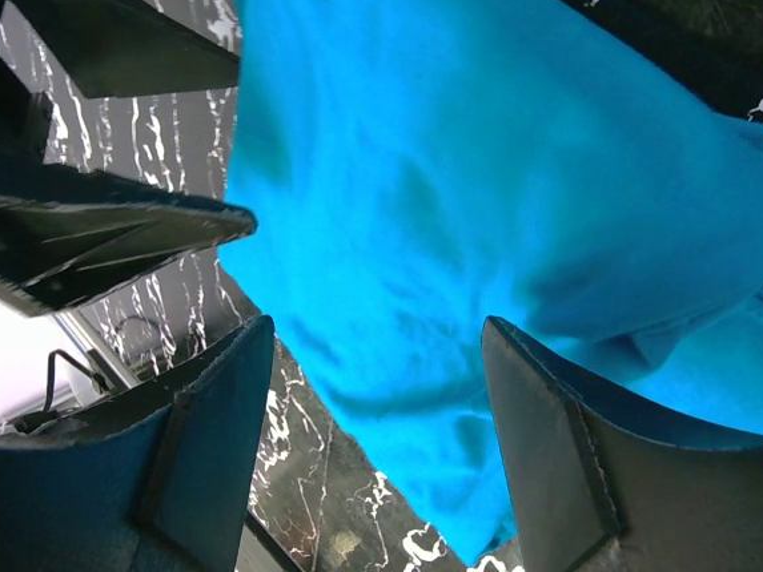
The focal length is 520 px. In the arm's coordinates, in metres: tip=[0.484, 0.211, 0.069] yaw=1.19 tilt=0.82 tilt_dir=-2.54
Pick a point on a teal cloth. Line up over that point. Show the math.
Teal cloth: at (458, 156)
Where the gripper would land: (446, 283)
Offset right in the image ~ 0.002 m
Offset up in the image ~ 0.043 m
Image right, in the arm's axes = (cos(yaw), sin(yaw)) = (cos(1.19), sin(1.19)) = (0.372, 0.928)
Image up, in the arm's axes = (-sin(yaw), cos(yaw)) = (-0.928, 0.372)
Move = offset right * image right + offset up * image up = 0.002 * (0.372, 0.928) + 0.043 * (-0.928, 0.372) = (-0.039, 0.018) m
New position = tip + move = (0.484, 0.211) + (-0.039, 0.018) = (0.445, 0.229) m
Length of the move = sqrt((-0.039)**2 + 0.018**2) = 0.043 m
Lined up before moving (within 0.02 m)? 0.043 >= 0.02, so no
